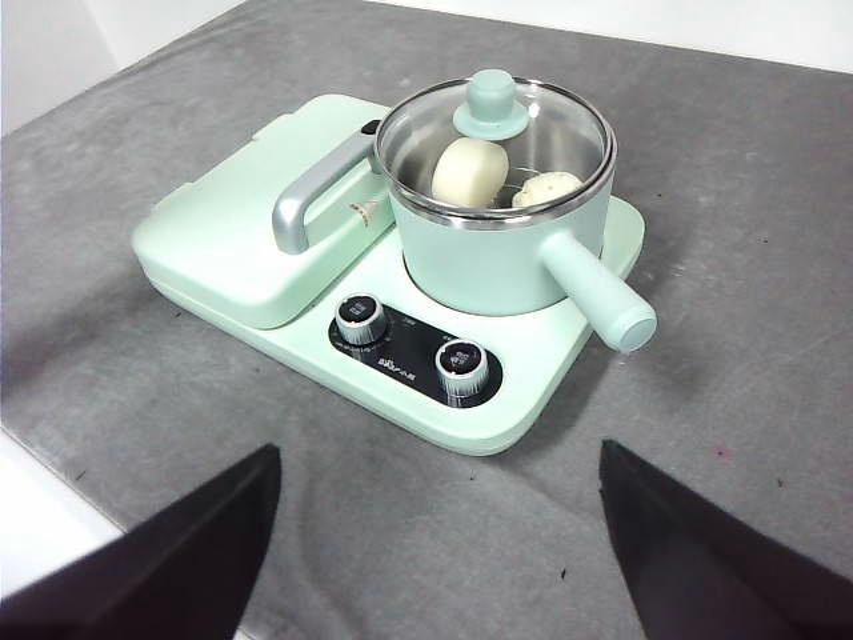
the move, not forward, that aims the claw at the smooth cream loaf-shaped bun at column 472, row 167 (centimetres)? Tell me briefly.
Move the gripper 2.5 cm to the right and 1.7 cm up.
The smooth cream loaf-shaped bun at column 472, row 167 — how far ahead of the fingertips along the approach axis (centimetres)? Tell me briefly.
Approx. 33.3 cm.
